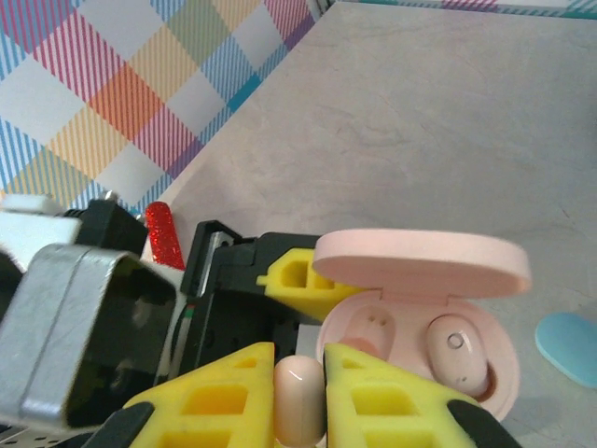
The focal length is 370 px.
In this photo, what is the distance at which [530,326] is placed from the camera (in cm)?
31.3

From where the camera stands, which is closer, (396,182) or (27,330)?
(27,330)

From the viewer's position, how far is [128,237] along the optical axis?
111mm

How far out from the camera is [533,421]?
0.282 metres

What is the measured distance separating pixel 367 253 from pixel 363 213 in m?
0.353

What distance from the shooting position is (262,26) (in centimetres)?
68.6

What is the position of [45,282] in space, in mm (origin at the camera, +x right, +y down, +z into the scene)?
(-59, 14, 86)

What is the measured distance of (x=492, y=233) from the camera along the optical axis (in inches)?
14.35

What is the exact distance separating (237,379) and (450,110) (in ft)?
1.554

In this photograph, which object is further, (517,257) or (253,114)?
(253,114)

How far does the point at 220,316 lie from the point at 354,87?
1.620 ft

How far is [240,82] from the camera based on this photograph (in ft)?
2.315

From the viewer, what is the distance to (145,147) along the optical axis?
0.635m

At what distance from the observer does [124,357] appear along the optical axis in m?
0.094

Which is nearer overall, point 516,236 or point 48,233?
point 48,233

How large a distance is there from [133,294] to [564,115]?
46.7 centimetres

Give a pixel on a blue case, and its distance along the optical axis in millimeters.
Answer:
(570, 346), 274 millimeters

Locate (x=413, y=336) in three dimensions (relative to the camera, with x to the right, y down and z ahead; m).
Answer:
(0.037, 0.035, 0.114)
